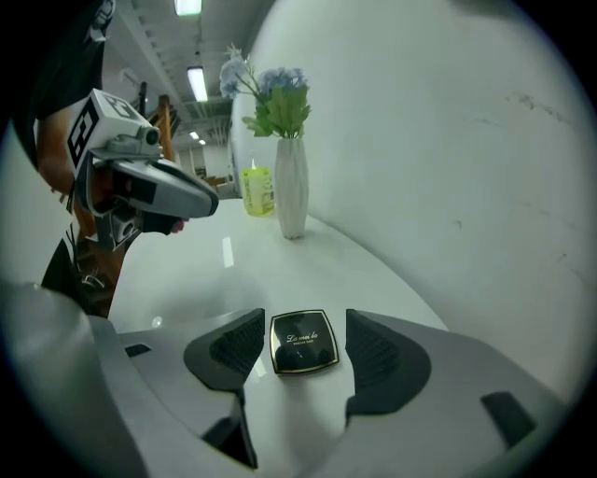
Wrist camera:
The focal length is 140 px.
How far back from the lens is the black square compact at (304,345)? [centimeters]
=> 12.3
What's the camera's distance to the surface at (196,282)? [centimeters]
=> 20.8
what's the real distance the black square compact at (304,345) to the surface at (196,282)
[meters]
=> 0.209
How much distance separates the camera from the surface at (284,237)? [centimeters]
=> 33.9
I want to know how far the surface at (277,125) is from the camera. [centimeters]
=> 20.8
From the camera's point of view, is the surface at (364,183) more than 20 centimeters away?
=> yes
